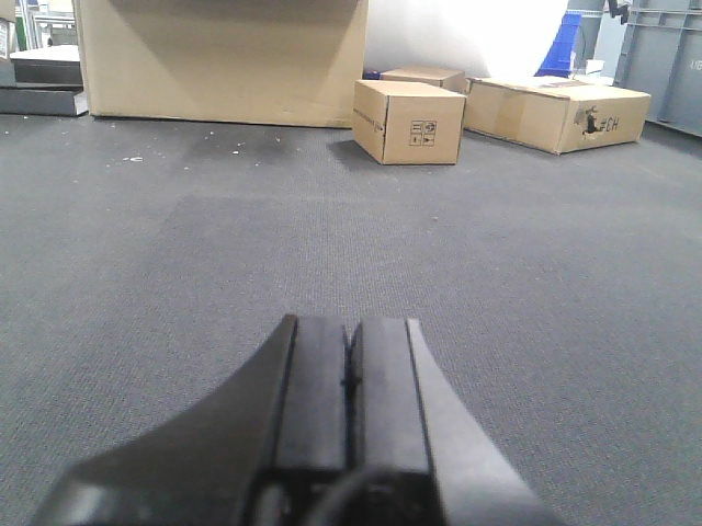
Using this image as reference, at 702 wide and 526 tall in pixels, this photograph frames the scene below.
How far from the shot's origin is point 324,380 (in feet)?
0.311

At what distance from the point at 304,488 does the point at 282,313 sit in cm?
31.5

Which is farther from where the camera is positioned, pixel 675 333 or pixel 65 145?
pixel 65 145

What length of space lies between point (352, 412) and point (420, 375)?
1.6 centimetres

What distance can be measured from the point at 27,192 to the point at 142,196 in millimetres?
116

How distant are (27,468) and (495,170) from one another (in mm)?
657

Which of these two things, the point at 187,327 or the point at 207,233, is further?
the point at 207,233

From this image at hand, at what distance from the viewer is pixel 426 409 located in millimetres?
87

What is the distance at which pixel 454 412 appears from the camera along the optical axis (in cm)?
8.7

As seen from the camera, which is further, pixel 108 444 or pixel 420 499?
pixel 108 444

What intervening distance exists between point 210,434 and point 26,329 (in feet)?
1.089

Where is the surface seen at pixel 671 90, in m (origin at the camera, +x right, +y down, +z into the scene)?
(0.661, -0.293, 1.084)

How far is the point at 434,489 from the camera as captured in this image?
0.227 ft

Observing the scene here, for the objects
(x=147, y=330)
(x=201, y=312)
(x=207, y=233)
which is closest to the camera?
(x=147, y=330)

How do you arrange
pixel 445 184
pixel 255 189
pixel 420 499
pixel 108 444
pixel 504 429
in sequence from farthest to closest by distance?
pixel 445 184 → pixel 255 189 → pixel 504 429 → pixel 108 444 → pixel 420 499

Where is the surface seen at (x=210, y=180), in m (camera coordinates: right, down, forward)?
(-0.152, -0.069, 0.649)

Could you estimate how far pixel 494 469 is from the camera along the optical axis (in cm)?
7.3

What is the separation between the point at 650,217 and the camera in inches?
24.44

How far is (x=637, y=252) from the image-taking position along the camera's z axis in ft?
1.727

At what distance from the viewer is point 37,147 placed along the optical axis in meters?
0.730

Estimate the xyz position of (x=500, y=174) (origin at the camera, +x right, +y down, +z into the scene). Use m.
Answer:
(0.223, -0.087, 0.746)

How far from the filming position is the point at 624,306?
42.6 cm

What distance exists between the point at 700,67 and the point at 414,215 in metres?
0.789
